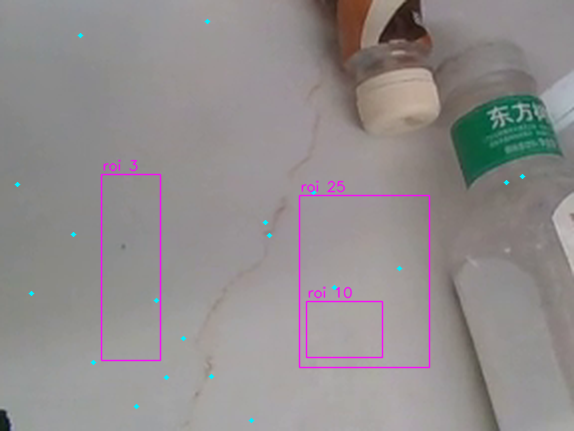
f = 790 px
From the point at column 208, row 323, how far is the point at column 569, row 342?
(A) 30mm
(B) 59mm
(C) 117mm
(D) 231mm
(C)
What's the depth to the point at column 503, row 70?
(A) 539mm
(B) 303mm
(B)
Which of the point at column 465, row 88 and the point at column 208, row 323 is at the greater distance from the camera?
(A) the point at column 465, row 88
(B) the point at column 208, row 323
(A)
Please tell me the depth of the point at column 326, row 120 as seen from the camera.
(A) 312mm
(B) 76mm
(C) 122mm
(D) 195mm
(A)
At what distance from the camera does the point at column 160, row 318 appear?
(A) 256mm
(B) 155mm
(A)
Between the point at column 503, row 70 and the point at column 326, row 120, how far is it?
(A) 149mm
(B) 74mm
(B)
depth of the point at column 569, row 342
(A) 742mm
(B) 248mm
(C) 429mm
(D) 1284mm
(B)
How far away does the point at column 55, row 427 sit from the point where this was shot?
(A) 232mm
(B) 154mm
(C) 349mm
(A)
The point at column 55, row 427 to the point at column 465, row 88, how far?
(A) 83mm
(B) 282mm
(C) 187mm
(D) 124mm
(C)
